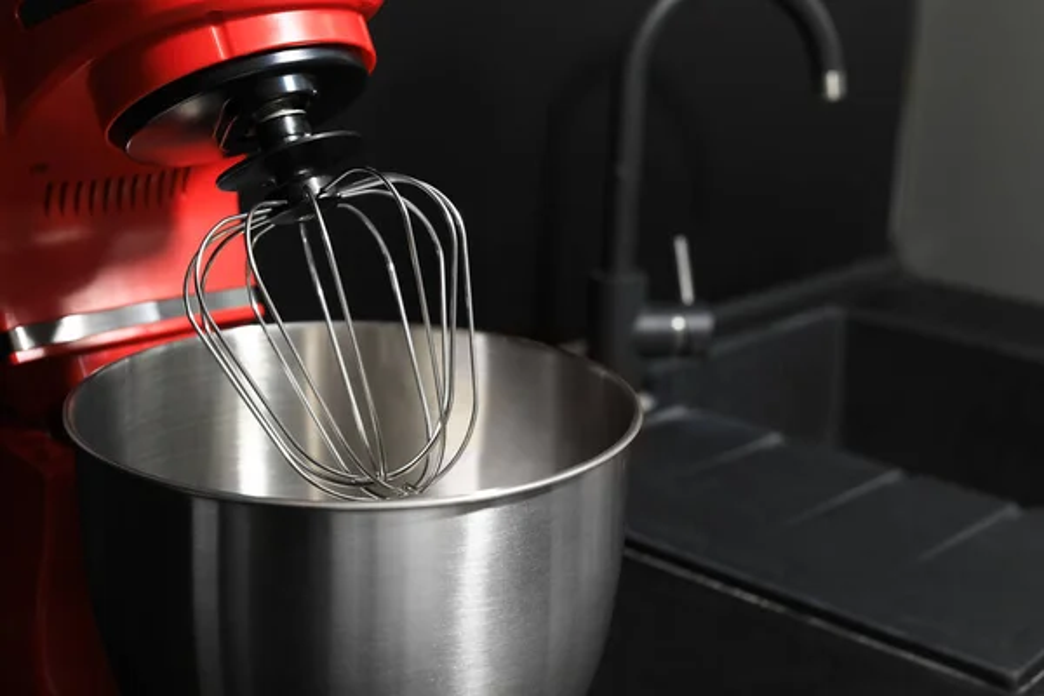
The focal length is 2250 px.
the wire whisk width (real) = 11.6 centimeters
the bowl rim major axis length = 20.8 centimeters
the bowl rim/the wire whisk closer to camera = the bowl rim
